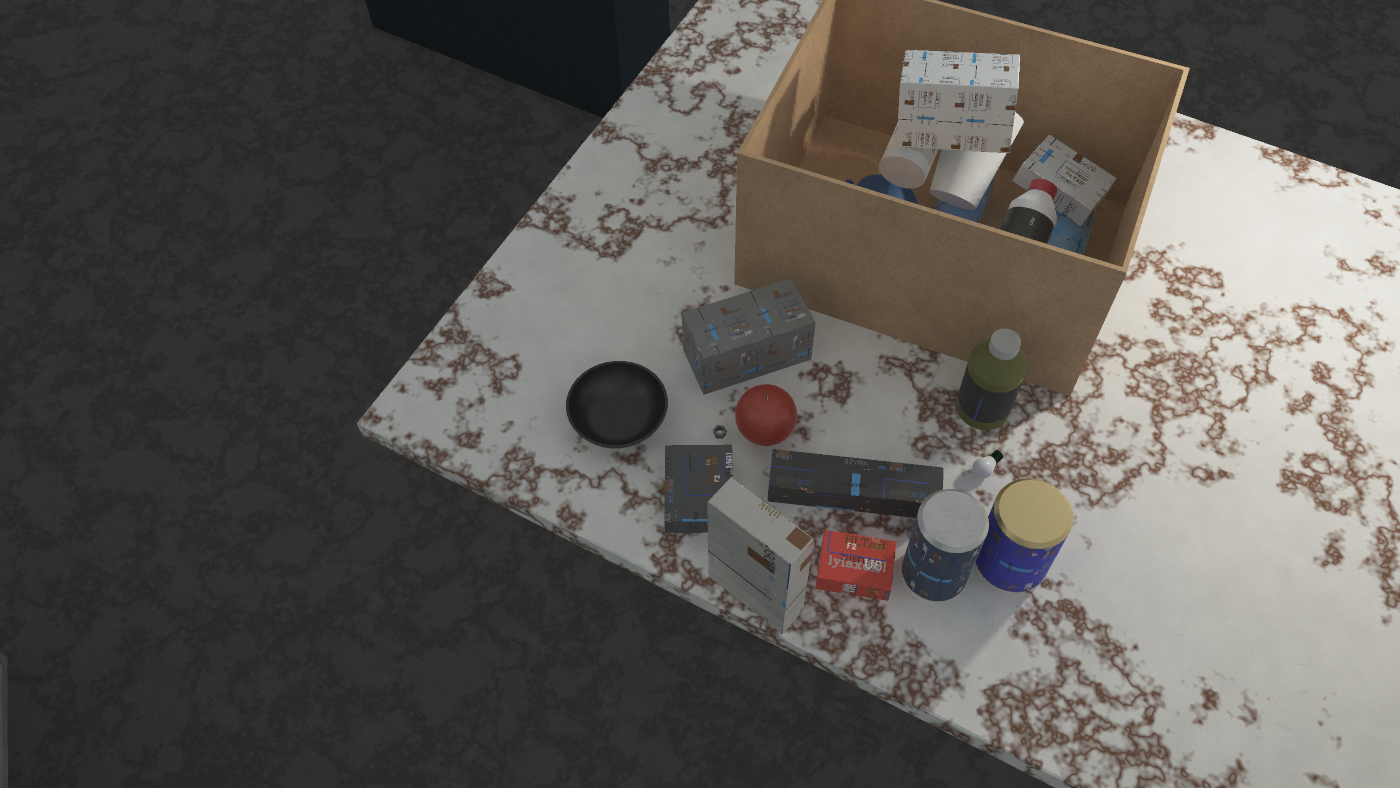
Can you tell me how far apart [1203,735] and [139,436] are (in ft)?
6.289

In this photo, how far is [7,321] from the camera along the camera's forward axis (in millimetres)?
2433

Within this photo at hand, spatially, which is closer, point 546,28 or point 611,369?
point 611,369

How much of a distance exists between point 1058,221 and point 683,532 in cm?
56.0

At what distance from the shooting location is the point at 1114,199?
1490 millimetres

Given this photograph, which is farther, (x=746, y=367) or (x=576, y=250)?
(x=576, y=250)

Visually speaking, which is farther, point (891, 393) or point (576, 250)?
point (576, 250)

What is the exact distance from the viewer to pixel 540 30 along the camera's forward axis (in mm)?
2584

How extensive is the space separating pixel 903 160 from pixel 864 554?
435 mm

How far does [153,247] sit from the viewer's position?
2531 mm

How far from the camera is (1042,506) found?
115.2cm

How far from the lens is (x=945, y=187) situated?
137.2cm

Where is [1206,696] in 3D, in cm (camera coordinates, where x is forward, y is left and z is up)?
(116.5, -48.3, -28.8)

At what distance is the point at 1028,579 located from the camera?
1194 millimetres

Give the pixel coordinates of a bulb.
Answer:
(986, 464)

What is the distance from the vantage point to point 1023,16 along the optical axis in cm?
287.6

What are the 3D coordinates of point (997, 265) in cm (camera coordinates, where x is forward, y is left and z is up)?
(122.6, -29.8, 12.9)

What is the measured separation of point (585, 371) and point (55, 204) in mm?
1812
